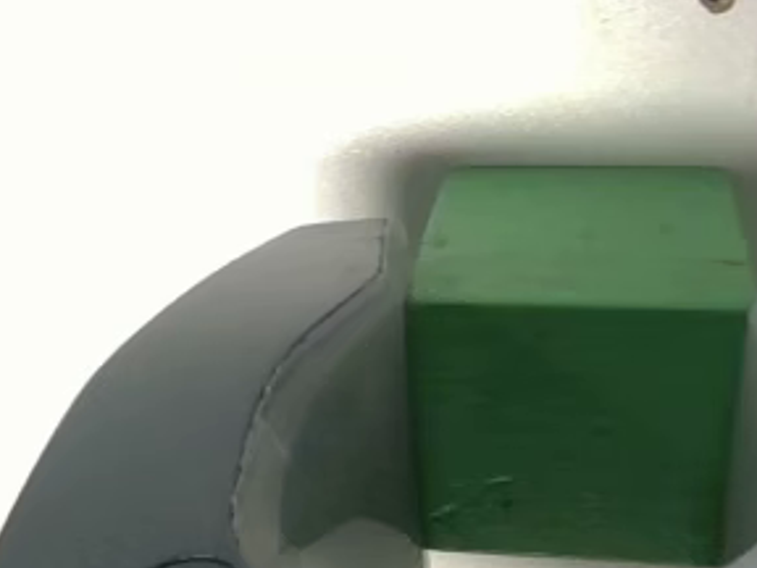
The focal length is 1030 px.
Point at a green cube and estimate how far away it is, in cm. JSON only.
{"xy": [576, 358], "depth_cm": 11.1}
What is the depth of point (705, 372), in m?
0.109
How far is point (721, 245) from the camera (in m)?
0.117
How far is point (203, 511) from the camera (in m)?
0.079
